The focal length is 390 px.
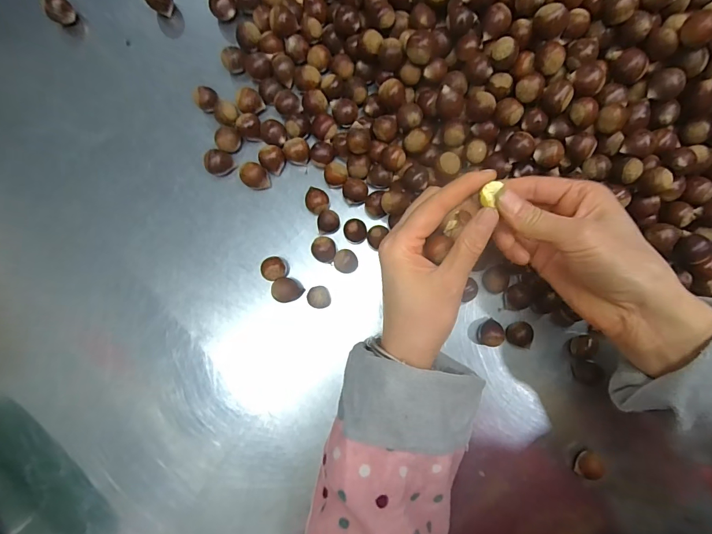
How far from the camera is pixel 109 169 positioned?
0.381 metres

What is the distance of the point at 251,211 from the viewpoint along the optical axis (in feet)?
1.220

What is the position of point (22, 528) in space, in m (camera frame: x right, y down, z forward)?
(-0.285, 0.226, 0.355)

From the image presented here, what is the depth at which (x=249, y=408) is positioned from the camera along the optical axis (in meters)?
0.359

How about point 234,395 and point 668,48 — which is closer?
point 668,48

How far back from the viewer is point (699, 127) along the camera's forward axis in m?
0.285

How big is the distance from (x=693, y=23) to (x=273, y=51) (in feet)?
1.083

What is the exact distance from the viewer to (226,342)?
36.4 cm

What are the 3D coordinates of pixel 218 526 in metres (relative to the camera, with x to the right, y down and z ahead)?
(-0.119, 0.229, 0.348)

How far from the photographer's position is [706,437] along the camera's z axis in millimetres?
223

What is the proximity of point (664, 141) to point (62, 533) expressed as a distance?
602mm

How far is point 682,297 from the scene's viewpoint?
0.217 m

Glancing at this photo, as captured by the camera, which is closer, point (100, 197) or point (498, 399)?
point (498, 399)

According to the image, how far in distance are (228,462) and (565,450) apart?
30.8 centimetres

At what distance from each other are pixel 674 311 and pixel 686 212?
4.95 inches

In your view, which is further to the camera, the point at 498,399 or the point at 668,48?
the point at 498,399

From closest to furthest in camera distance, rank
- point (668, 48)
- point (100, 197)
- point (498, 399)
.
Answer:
point (668, 48)
point (498, 399)
point (100, 197)

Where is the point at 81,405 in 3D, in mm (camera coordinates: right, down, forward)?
(-243, 125, 367)

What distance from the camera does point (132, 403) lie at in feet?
1.193

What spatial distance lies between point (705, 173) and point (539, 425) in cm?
25.2

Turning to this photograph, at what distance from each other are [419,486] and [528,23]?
1.191 ft

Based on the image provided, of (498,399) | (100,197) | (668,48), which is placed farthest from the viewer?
(100,197)

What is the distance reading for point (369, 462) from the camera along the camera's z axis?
27.3cm
